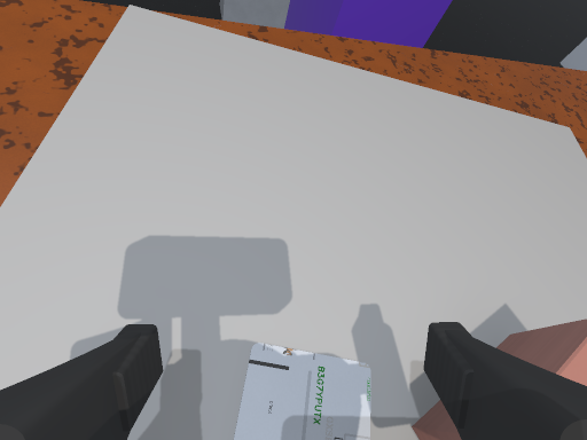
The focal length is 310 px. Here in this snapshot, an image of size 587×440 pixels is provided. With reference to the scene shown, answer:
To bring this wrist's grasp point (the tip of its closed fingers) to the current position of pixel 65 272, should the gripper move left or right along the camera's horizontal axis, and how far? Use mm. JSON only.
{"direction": "left", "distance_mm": 93}

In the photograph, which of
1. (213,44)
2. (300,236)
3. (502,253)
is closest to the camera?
(300,236)

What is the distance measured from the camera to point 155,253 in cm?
14.0

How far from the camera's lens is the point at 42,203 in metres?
0.139

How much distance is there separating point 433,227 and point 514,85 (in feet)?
0.732

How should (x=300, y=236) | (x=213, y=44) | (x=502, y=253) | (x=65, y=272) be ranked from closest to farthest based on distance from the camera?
(x=65, y=272)
(x=300, y=236)
(x=502, y=253)
(x=213, y=44)

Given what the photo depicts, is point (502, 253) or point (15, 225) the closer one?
point (15, 225)

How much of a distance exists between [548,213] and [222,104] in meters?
0.238

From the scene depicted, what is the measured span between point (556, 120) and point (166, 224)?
13.89 inches

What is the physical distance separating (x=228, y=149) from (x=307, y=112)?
6.5cm

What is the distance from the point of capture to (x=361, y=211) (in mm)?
181

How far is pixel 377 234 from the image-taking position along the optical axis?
17.6 cm

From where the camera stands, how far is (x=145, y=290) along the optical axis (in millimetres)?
132

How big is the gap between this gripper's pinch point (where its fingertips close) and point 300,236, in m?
0.070

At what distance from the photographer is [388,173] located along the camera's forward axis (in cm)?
20.2

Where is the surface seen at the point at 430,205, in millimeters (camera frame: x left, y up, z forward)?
(-87, 9, 197)

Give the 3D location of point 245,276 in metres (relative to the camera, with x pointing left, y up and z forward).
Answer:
(0.022, -0.027, 0.145)

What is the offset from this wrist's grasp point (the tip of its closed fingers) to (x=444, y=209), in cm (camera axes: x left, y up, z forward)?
(-9.6, 4.9, 9.8)

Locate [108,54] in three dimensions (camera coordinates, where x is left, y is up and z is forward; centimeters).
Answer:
(11.4, 10.2, 19.2)

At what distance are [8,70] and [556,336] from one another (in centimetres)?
30.0

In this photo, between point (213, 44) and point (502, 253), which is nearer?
point (502, 253)

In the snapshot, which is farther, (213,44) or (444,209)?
(213,44)

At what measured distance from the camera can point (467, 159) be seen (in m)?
0.229

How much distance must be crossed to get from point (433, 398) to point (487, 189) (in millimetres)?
148

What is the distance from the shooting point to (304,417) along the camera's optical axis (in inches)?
4.83

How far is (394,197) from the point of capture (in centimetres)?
19.3
